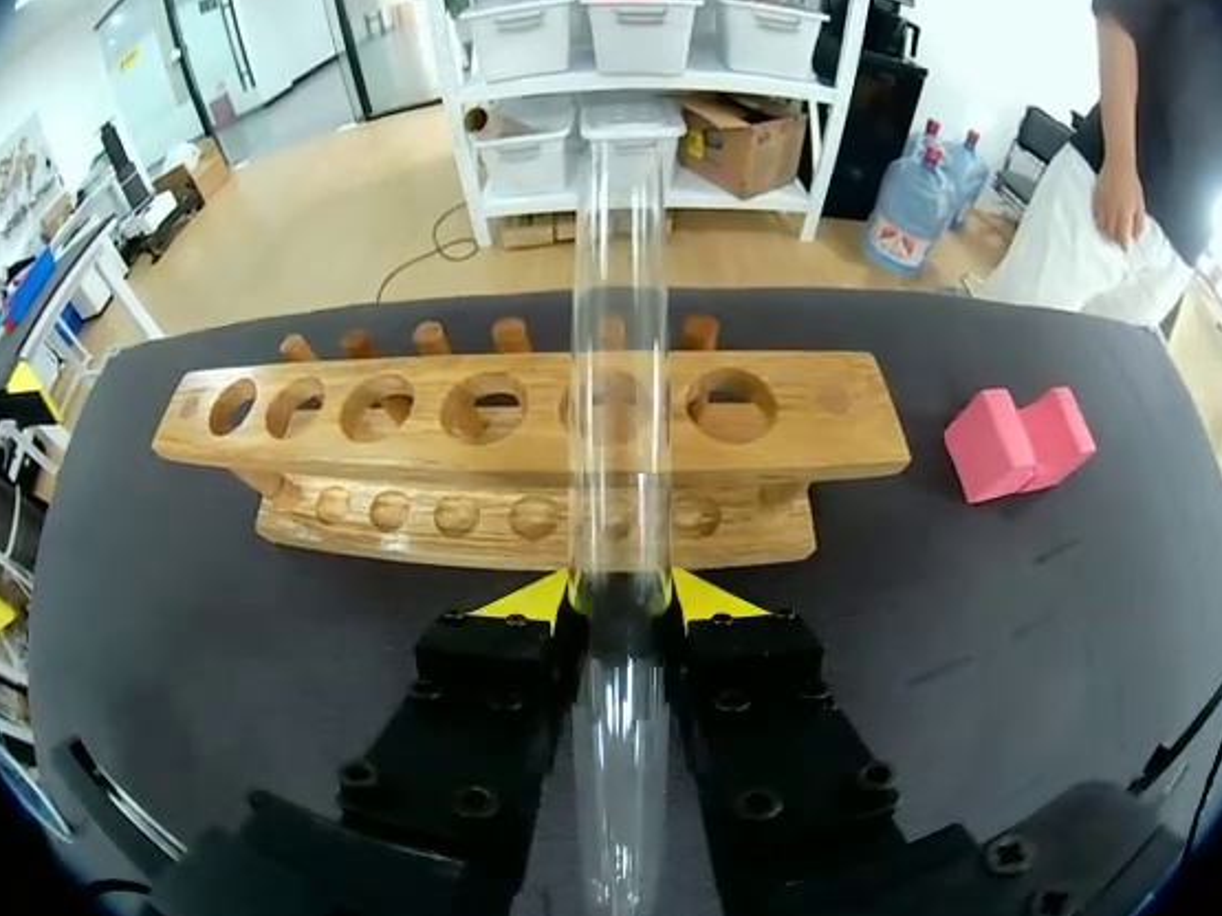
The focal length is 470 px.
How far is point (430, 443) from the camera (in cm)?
10.2
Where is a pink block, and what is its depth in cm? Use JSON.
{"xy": [987, 443], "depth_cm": 16.6}
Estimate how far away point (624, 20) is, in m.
0.850
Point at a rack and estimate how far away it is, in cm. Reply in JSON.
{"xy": [474, 91], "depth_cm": 100.9}
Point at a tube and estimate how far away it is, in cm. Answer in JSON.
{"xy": [622, 485], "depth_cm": 9.1}
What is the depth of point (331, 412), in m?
0.107
